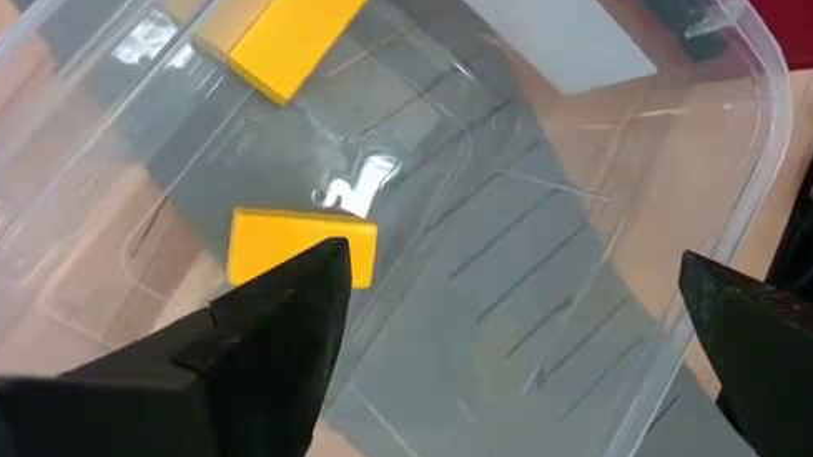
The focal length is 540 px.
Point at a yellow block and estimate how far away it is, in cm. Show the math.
Pixel: (296, 30)
Edges: (270, 4), (327, 50)
Apparent span = √((327 - 270)² + (50 - 4)²) = 73 px
Physical span ≈ 2.9 cm
Distance from the camera = focal length · physical span / apparent span = 540 · 2.9 / 73 = 21.5 cm
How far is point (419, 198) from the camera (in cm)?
29.5
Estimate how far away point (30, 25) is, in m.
0.10
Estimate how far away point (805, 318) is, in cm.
7.4
